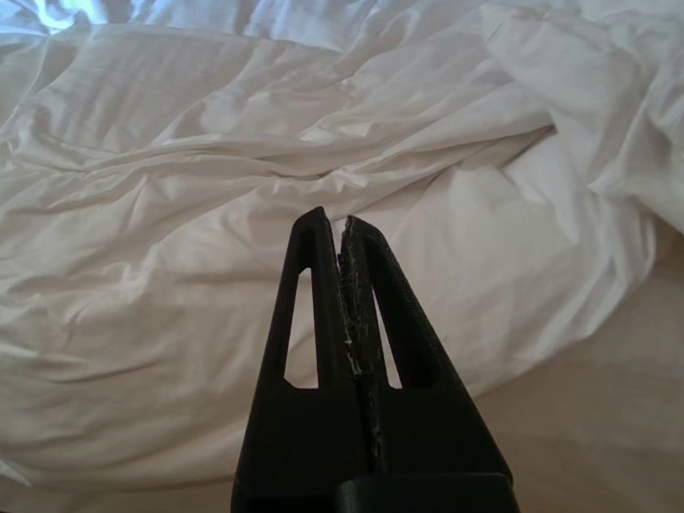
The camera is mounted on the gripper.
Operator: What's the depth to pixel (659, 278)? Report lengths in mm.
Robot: ~356 millimeters
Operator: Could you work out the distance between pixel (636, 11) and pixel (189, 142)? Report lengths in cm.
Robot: ~35.2 centimeters
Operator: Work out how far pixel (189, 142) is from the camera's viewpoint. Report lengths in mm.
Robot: ~386 millimeters
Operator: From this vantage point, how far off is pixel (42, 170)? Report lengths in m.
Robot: ~0.379 meters
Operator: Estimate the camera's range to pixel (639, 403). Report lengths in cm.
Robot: ~35.0 centimeters
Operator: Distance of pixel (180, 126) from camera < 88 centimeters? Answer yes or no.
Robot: yes
